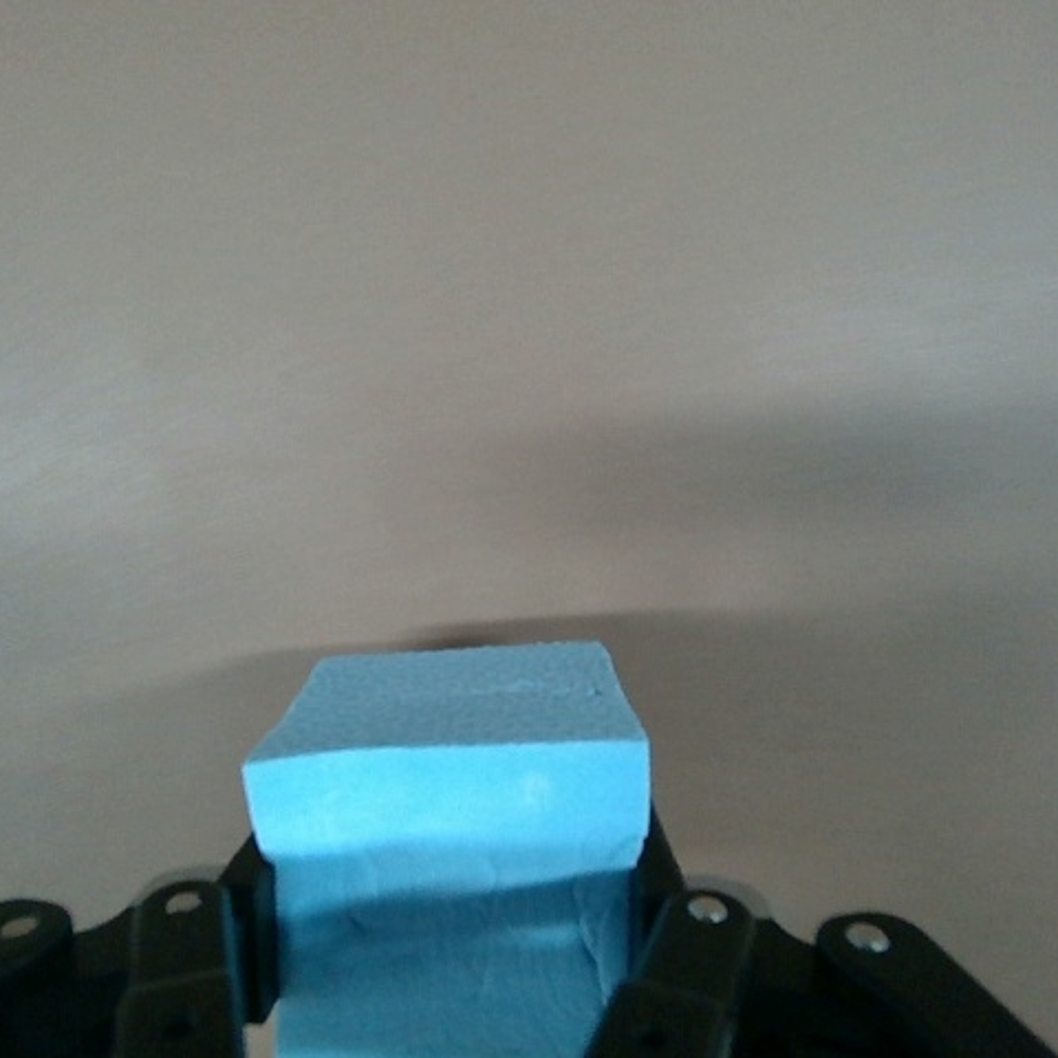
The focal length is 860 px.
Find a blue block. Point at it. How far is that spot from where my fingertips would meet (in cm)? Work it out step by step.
Where the fingertips would meet: at (466, 861), depth ~ 16.4 cm
Blue block: at (452, 799), depth ~ 11.9 cm
Forward = object depth - fingertip depth = 11.9 - 16.4 = -4.5 cm
Right of the fingertips ~ 0.1 cm
Down from the fingertips ~ -2.6 cm
Straight-line distance = sqrt(forward**2 + right**2 + down**2) = sqrt((-4.5)**2 + 0.1**2 + (-2.6)**2) = 5.2 cm
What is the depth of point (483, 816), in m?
0.120
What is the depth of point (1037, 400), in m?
0.212
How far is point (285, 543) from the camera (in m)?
0.206
